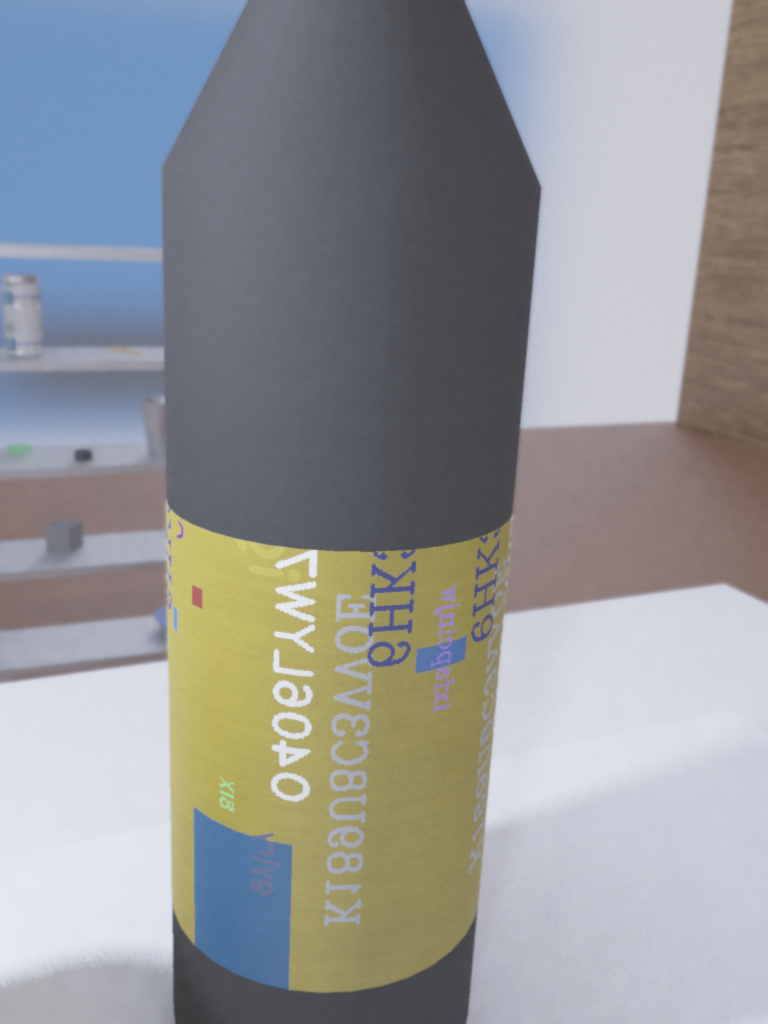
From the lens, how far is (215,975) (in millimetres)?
252

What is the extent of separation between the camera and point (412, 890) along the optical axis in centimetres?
24.2

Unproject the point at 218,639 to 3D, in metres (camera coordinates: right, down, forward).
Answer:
(-0.038, 0.029, 0.225)

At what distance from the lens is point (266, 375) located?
0.665ft

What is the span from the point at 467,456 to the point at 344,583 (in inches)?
1.52

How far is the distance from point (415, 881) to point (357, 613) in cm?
7.5

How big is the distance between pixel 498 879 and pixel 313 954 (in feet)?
0.42

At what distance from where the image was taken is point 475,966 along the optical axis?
1.016ft

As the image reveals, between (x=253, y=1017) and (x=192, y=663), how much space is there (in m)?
0.09

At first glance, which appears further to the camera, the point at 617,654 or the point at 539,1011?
the point at 617,654

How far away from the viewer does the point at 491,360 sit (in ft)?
0.70

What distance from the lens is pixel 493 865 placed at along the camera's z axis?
359 millimetres

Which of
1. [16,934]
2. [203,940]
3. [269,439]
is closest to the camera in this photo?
[269,439]

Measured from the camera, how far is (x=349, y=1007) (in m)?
0.24

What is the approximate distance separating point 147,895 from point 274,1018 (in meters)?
0.10

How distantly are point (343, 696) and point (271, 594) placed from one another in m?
0.03

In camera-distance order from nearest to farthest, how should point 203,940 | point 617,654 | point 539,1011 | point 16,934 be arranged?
point 203,940 < point 539,1011 < point 16,934 < point 617,654

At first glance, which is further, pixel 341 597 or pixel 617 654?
pixel 617 654

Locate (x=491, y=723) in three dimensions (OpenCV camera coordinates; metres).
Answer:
(0.028, 0.055, 0.255)

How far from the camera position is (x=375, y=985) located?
9.65 inches

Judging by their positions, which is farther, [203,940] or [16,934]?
[16,934]

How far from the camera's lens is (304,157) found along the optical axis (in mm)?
190

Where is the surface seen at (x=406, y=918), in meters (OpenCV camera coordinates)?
(0.006, 0.101, 0.243)
